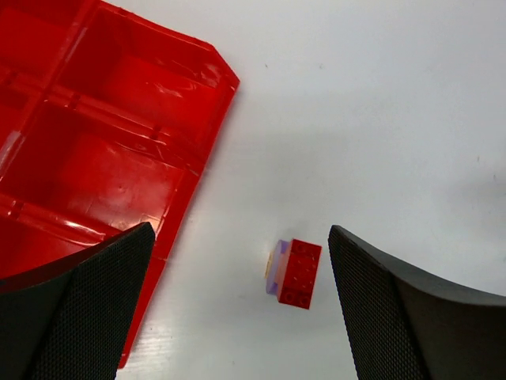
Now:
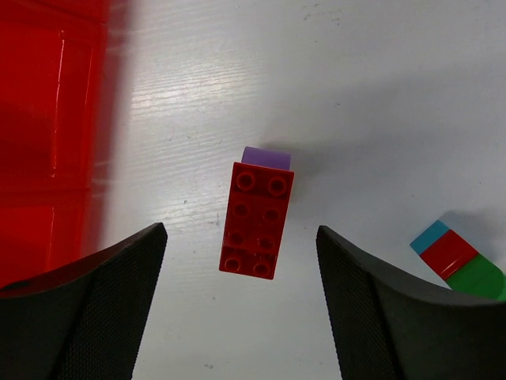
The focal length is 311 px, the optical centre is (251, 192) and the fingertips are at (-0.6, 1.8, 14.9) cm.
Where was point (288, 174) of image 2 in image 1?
[318, 248]
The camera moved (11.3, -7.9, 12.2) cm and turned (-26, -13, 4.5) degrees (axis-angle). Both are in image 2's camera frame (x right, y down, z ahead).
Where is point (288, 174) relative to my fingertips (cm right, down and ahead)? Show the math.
Same point in image 1: (318, 248)
Lens distortion: small
Without the rotation = (318, 248) rotated by (26, 13, -4.5) degrees = (400, 93)
Disparity in x = 400 - 288 = 112 px
Pixels from centre = 400 - 251 = 149 px
Depth = (focal length * move right - pixels from centre * move ahead) / disparity = (311 * 11.3 - 149 * 12.2) / 112 = (3514.3 - 1817.8) / 112 = 1696.5 / 112 = 15.1 cm
Right of the camera = (x - centre x) * depth / focal length = (288 - 251) * 15.1 / 311 = 1.8 cm
Down from the camera = (y - centre y) * depth / focal length = (174 - 192) * 15.1 / 311 = -0.9 cm
From the fingertips = (right, down, depth) - fingertips = (1.8, -0.9, 15.1) - (-0.6, 1.8, 14.9) = (2.4, -2.7, 0.2) cm
Between the fingers? no
